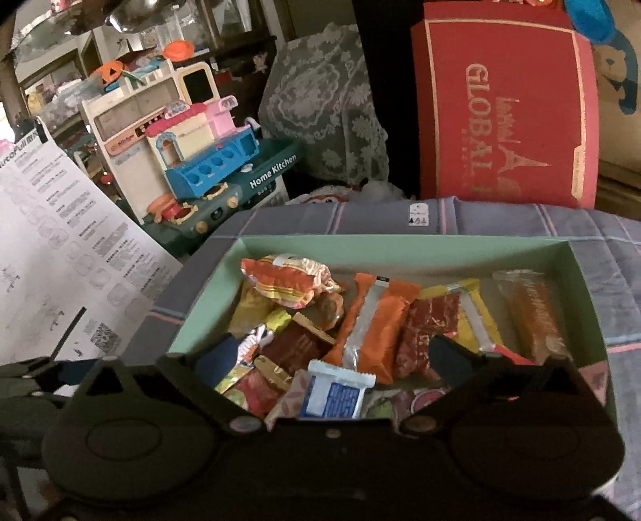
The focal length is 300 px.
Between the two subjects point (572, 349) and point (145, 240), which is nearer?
point (572, 349)

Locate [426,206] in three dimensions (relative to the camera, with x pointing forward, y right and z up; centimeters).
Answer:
(41.2, 13.8, 8.4)

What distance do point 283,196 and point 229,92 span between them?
0.470m

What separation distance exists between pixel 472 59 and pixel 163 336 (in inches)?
24.84

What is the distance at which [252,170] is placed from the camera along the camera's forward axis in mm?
794

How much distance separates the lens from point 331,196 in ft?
2.507

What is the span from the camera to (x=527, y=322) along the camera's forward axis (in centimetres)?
21.6

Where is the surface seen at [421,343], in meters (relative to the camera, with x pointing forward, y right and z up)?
(0.233, 0.074, -0.065)

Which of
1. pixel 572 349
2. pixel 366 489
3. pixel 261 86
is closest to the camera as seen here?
pixel 366 489

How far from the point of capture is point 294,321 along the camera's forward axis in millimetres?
283

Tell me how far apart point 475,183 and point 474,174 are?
0.65 inches

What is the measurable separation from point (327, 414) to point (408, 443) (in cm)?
17.1

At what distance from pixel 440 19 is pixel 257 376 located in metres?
0.587

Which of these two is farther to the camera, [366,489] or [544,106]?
[544,106]

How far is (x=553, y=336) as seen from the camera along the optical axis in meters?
0.194

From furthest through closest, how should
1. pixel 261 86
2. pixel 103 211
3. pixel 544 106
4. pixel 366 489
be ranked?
pixel 261 86 > pixel 103 211 > pixel 544 106 > pixel 366 489

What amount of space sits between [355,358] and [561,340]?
7.16 inches

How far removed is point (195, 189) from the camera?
685mm

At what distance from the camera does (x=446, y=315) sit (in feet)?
0.797

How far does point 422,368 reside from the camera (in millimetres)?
221

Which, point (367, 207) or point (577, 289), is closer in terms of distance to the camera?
point (577, 289)

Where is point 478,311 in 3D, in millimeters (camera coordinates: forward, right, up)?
(245, 133, -43)

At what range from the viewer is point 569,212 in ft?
1.112
